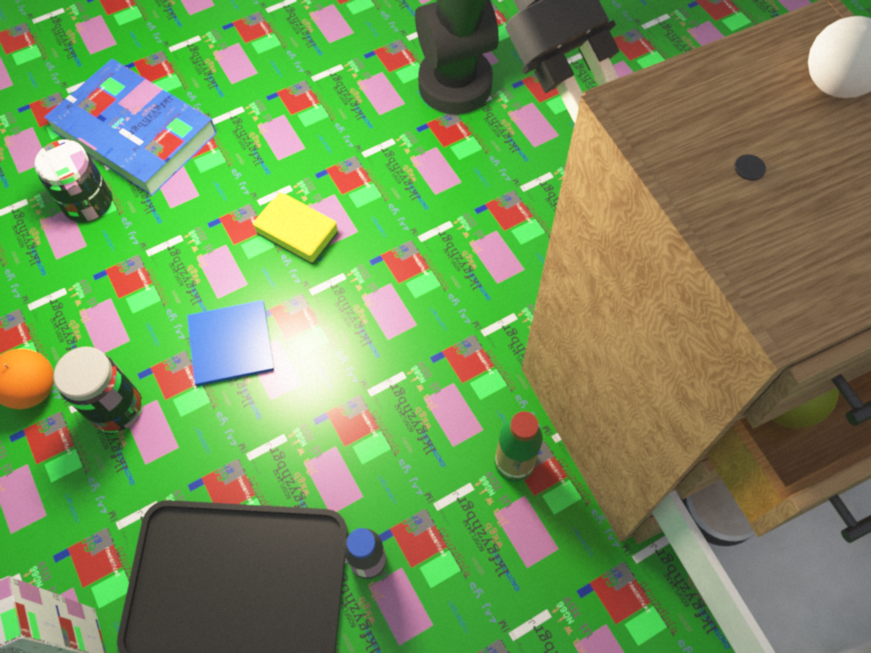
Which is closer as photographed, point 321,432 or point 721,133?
point 721,133

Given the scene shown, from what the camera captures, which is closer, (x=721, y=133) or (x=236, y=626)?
(x=721, y=133)

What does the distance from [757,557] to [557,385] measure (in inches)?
11.06

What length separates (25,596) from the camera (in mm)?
794

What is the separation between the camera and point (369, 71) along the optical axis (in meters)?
1.330

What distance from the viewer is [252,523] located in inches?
39.71

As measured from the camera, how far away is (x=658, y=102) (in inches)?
24.84

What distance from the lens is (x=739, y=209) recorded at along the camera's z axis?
23.14 inches

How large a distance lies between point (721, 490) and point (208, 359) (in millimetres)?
650

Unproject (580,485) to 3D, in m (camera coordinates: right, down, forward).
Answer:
(0.178, 0.195, 1.030)

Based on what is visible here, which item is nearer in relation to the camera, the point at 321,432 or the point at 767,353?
the point at 767,353

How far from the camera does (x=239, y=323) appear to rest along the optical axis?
3.682ft

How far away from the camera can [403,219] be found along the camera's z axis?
47.44 inches

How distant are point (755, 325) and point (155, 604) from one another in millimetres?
752

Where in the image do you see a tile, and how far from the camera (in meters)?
(230, 343), 1.109 meters

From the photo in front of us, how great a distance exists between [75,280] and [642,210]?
852 millimetres

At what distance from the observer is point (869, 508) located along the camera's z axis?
2.878 feet

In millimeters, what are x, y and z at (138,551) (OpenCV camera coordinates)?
(-350, 265, 988)
